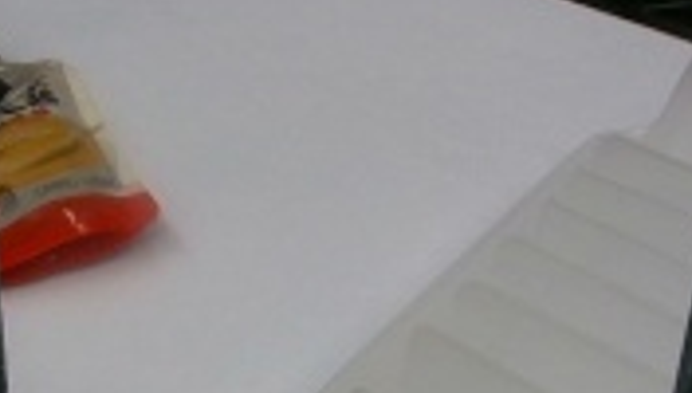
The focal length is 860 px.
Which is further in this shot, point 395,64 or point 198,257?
point 395,64

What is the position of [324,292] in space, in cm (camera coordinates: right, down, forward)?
(-0.9, 3.7, 32.3)

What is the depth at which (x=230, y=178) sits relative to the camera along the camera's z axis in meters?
0.374

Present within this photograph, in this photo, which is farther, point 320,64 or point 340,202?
point 320,64

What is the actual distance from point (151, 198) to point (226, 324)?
0.207 feet

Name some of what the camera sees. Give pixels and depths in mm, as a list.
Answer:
- tray (642, 245): 271 mm

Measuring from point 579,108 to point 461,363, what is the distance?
0.827 ft

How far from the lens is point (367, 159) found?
395 millimetres

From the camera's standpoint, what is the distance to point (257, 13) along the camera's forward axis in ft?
1.647

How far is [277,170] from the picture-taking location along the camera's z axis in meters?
0.381

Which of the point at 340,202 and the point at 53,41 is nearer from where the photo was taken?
the point at 340,202

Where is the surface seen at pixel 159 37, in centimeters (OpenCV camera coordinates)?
(-10.4, -8.8, 46.9)

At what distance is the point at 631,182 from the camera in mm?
296

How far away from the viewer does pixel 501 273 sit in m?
0.260

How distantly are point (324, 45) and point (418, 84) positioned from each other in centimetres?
6.2

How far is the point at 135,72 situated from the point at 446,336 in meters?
0.263

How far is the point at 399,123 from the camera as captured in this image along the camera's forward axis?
42.2 centimetres

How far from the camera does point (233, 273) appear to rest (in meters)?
0.326
